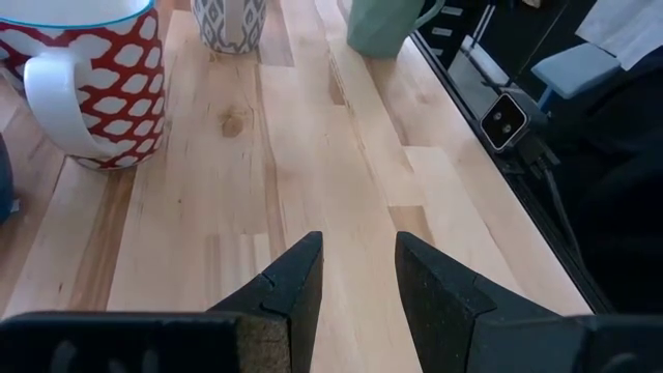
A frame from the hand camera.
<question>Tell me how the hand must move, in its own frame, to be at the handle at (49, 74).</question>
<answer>Left 13.5 centimetres, up 5.3 centimetres, forward 5.7 centimetres</answer>
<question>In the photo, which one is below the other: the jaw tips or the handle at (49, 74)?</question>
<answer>The jaw tips</answer>
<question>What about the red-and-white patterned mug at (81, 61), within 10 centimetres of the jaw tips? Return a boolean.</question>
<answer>False</answer>
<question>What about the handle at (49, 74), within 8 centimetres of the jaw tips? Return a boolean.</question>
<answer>False</answer>
